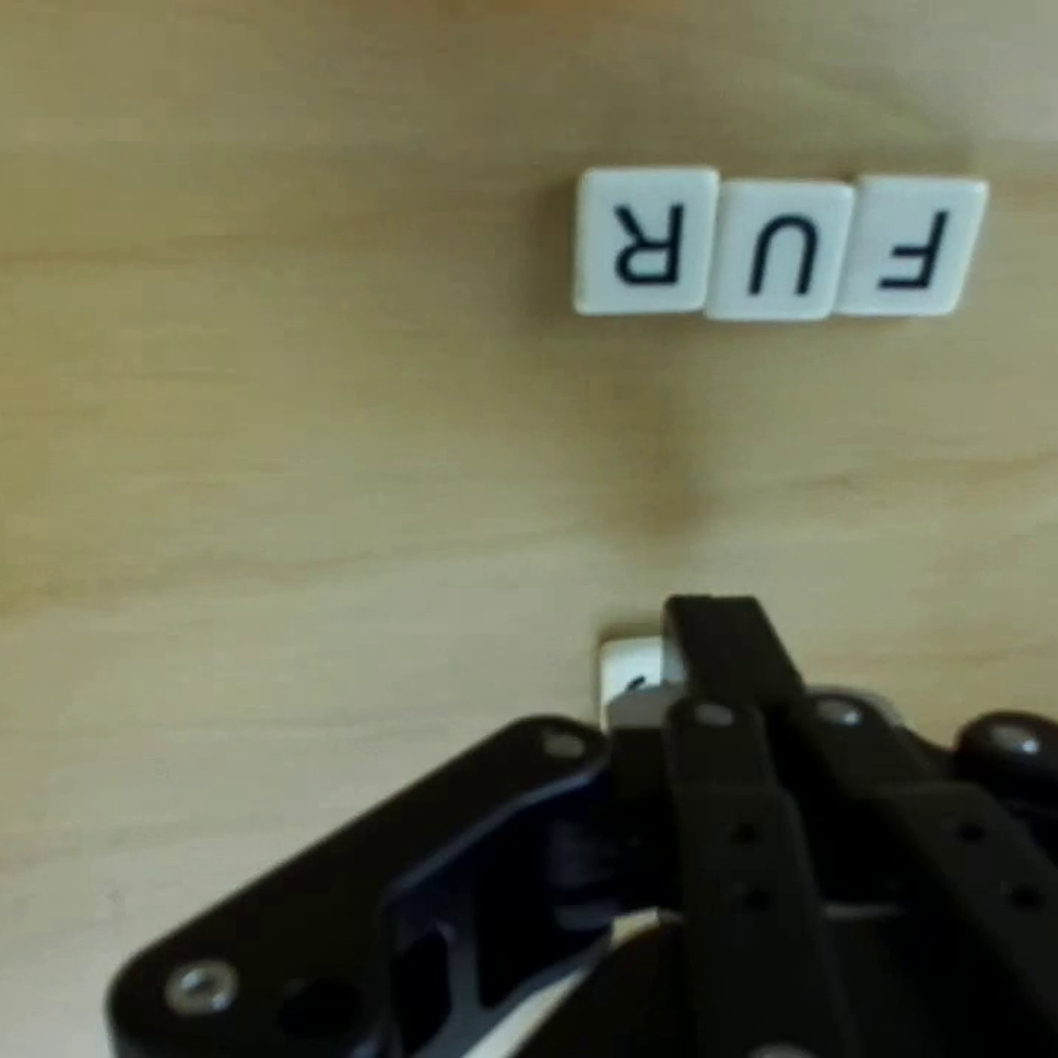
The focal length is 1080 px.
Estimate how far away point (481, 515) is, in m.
0.17
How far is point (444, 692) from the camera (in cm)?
18.9
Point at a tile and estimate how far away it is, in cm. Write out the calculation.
Location: (645, 207)
Edge pixels: (646, 168), (646, 313)
Span in the image = 313 - 168 = 145 px
Physical span ≈ 2.0 cm
Distance from the camera = focal length · physical span / span in the image = 1080 · 2.0 / 145 = 14.9 cm
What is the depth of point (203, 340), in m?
0.15
